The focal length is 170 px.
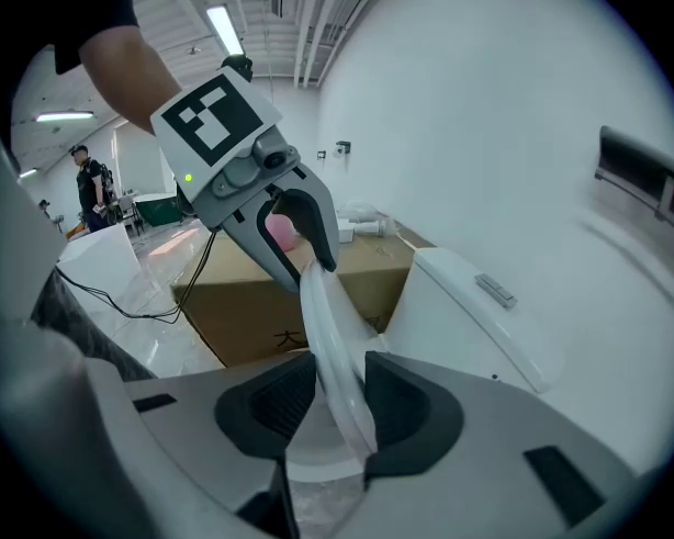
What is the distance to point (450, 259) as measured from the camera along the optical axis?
13.14 inches

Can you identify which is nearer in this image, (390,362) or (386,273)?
(390,362)

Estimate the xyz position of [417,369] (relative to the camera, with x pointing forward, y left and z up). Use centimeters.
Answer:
(6.5, -3.7, -4.6)

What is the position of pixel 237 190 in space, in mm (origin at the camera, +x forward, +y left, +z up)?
(116, 81, 64)

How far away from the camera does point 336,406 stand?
8.7cm

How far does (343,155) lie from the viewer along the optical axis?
144.5 centimetres

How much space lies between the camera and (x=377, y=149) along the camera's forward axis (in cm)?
91.1

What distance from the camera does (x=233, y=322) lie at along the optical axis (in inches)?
15.59

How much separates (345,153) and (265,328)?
1.658 metres

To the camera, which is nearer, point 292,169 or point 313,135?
point 292,169

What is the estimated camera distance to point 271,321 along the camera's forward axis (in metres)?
0.426

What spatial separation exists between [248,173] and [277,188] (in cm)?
3.2

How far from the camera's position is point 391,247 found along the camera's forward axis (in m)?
0.561

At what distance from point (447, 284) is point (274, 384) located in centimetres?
31.8

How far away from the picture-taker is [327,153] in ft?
7.022

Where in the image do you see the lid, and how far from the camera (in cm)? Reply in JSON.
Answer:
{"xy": [324, 322], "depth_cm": 11.2}

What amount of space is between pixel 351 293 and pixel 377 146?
100.2cm

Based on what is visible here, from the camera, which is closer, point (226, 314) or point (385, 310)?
point (226, 314)
